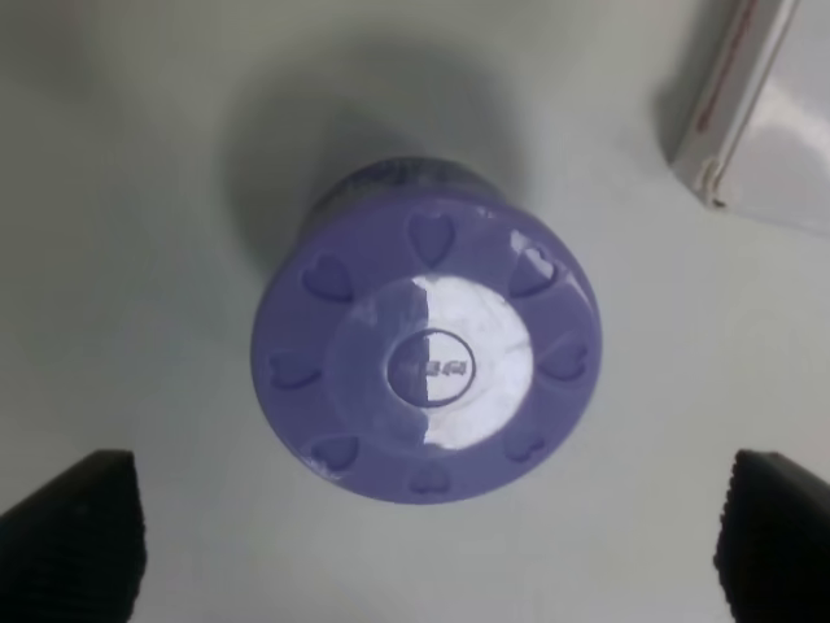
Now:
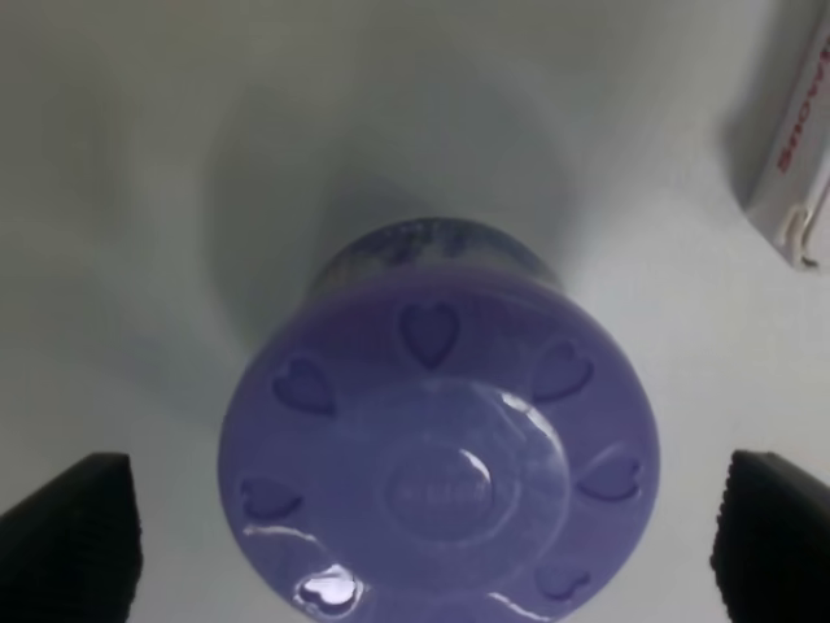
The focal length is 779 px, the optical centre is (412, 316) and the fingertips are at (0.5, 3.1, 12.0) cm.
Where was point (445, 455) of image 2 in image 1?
[437, 338]
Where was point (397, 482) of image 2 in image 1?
[397, 359]
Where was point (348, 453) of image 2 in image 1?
[361, 335]
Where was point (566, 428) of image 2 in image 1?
[532, 320]
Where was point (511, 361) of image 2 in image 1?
[494, 264]
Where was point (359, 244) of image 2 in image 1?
[357, 175]
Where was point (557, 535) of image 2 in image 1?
[520, 407]
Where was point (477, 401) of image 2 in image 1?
[466, 295]
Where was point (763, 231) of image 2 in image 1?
[684, 181]
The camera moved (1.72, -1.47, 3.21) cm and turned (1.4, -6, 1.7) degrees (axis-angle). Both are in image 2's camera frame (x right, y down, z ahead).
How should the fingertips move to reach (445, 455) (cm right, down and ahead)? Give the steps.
Match in image 1: (437, 338)
Lens distortion: small
Corrected for the turn = (437, 338) rotated by (-1.4, 6, -1.7) degrees = (520, 355)
Disparity in y = 355 − 455 = -100 px
Pixels from centre = 355 − 316 = 39 px
Depth = (focal length × move down − pixels from centre × move ahead) / disparity = (779 × (-1.47) − 39 × 3.21) / (-100) = (-1145.13 − 125.19) / (-100) = -1270.32 / (-100) = 12.7 cm
Right of the camera = (x − centre x) × depth / focal length = (445 − 412) × 12.7 / 779 = 0.5 cm
Down from the camera = (y − centre y) × depth / focal length = (455 − 316) × 12.7 / 779 = 2.3 cm
From the fingertips = (right, down, depth) − fingertips = (0.5, 2.3, 12.7) − (0.5, 3.1, 12.0) = (0.0, -0.8, 0.7) cm
If I closed now, would that point be between the fingertips? maybe
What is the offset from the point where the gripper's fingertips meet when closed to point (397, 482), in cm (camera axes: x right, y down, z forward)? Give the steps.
Match in image 1: (397, 359)
Lens distortion: small
Corrected for the turn = (397, 359) rotated by (-1.4, 6, -1.7) degrees = (480, 378)
Disparity in y = 378 − 482 = -104 px
Pixels from centre = 378 − 316 = 62 px
Depth = (focal length × move down − pixels from centre × move ahead) / disparity = (779 × (-1.47) − 62 × 3.21) / (-104) = (-1145.13 − 199.02) / (-104) = -1344.15 / (-104) = 12.9 cm
Right of the camera = (x − centre x) × depth / focal length = (397 − 412) × 12.9 / 779 = -0.2 cm
Down from the camera = (y − centre y) × depth / focal length = (482 − 316) × 12.9 / 779 = 2.7 cm
From the fingertips = (right, down, depth) − fingertips = (-0.2, 2.7, 12.9) − (0.5, 3.1, 12.0) = (-0.7, -0.4, 0.9) cm
If I closed now, would that point be between the fingertips? maybe
